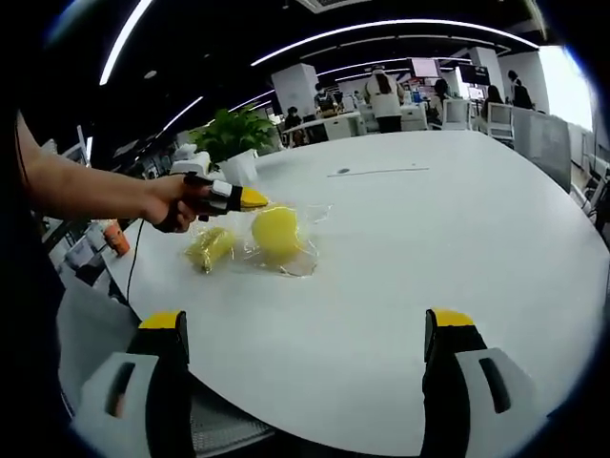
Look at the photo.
Looking at this photo, is the green plant @ (234, 134) farther from the camera than pixel (355, 376)? (Y/N)
Y

I'm wondering how far pixel (313, 348) is from pixel (161, 283). Use a full sentence.
Measured in 3D, the distance from pixel (161, 283) to pixel (313, 348) is 0.382 m.

Which is the more faraway one, pixel (161, 283) or the white table @ (410, 239)? Use a full sentence.
From the camera's viewpoint, the farther of pixel (161, 283) and the white table @ (410, 239) is pixel (161, 283).

Which has the lower depth value, pixel (390, 237) or pixel (313, 348)? Use a full sentence.
Comparing pixel (390, 237) with pixel (313, 348), the nearer to the camera is pixel (313, 348).

